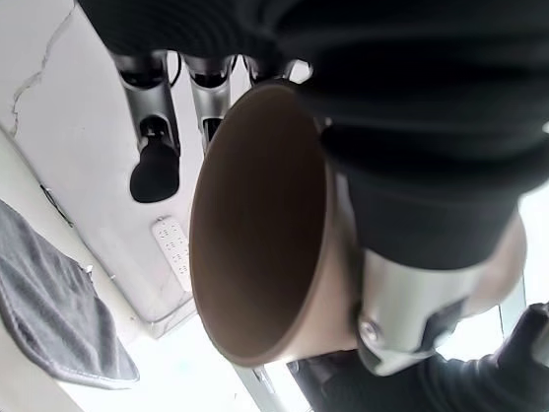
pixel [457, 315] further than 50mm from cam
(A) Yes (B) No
(A)
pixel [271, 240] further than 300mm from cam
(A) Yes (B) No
(B)
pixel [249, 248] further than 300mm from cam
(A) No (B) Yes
(A)
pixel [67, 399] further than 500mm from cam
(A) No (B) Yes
(A)
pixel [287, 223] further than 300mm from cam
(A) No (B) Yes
(A)
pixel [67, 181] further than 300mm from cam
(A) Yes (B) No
(A)
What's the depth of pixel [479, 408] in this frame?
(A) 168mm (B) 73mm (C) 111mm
(C)
